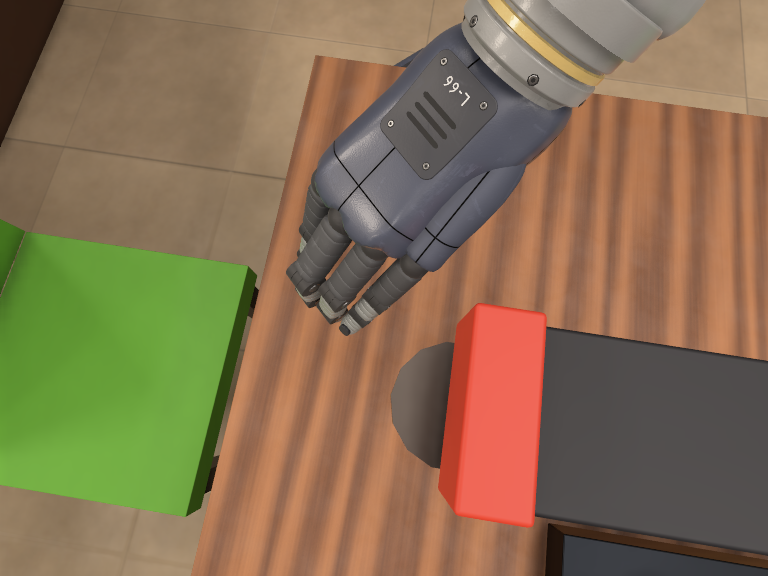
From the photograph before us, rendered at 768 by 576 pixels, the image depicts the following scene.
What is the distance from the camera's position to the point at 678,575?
483mm

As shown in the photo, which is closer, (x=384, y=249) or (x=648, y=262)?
(x=384, y=249)

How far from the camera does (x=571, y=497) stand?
152 millimetres

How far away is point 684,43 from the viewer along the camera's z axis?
5.496 ft

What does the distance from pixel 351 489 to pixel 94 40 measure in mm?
1937

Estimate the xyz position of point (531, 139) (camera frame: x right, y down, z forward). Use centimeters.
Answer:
(5.7, -5.8, 17.0)

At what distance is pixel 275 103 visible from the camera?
5.214 feet

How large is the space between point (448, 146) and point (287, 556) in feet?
1.773

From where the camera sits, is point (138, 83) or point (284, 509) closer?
point (284, 509)

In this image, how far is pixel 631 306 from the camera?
24.13 inches

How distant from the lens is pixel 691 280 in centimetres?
62.3

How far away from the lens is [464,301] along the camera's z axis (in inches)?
24.11

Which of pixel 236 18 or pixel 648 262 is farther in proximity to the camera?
pixel 236 18

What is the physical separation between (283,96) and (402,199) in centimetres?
160.6

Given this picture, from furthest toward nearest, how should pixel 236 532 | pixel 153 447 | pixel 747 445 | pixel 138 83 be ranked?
pixel 138 83 > pixel 153 447 > pixel 236 532 > pixel 747 445

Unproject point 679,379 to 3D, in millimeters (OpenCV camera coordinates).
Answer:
(110, 34, 163)

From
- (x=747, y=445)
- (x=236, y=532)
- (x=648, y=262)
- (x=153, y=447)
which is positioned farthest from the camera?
(x=153, y=447)

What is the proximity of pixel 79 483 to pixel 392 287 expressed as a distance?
88.4 centimetres

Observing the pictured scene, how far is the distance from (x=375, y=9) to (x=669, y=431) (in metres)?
1.925

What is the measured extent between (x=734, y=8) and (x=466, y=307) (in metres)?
2.028

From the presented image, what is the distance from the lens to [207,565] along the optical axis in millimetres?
525

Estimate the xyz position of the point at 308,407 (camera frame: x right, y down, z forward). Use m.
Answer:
(-0.099, 0.157, 0.574)

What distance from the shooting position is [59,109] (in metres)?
1.574
